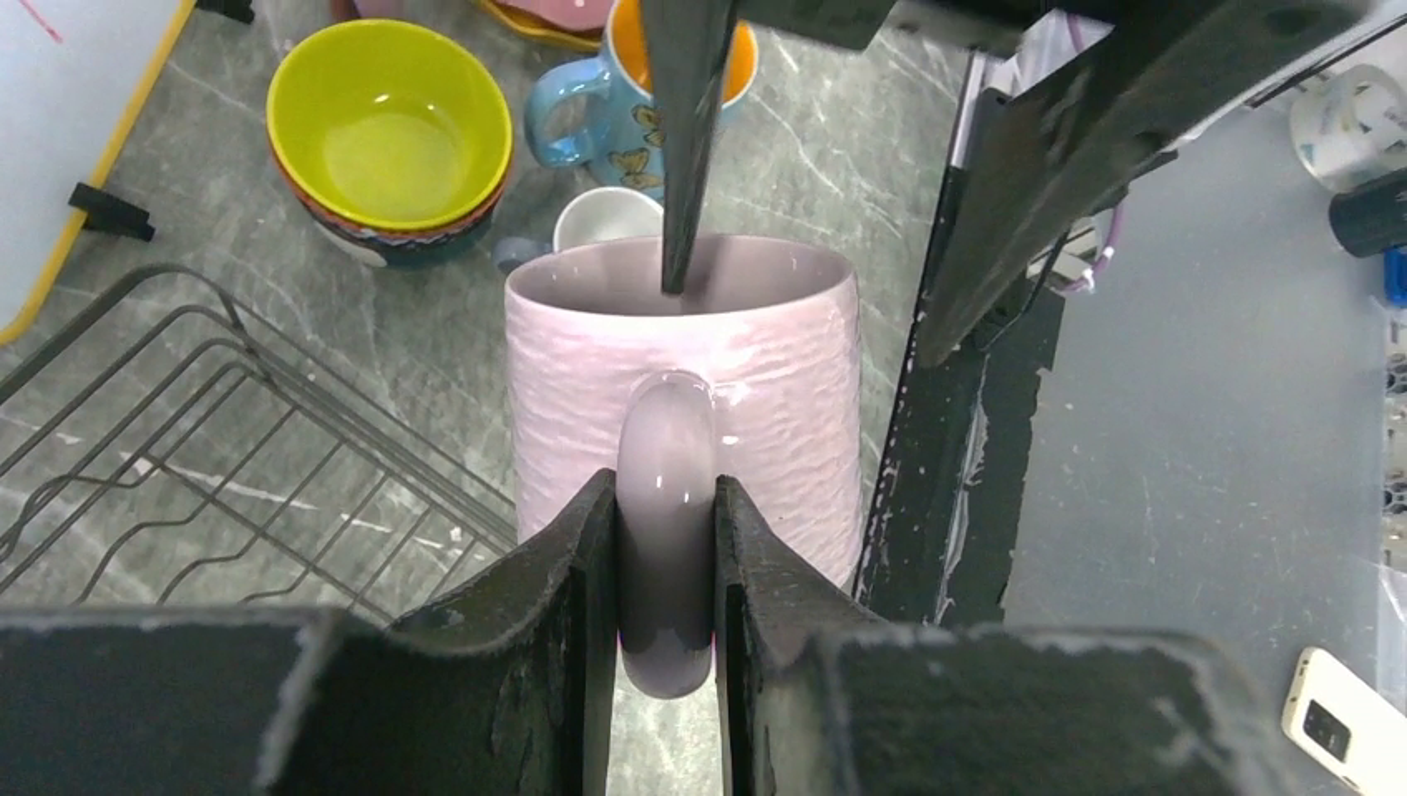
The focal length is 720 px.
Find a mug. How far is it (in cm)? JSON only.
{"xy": [686, 388], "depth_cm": 13.8}
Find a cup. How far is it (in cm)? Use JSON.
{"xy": [618, 140], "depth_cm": 41.8}
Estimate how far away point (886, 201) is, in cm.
54.8
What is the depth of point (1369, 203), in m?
0.681
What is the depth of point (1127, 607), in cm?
54.4
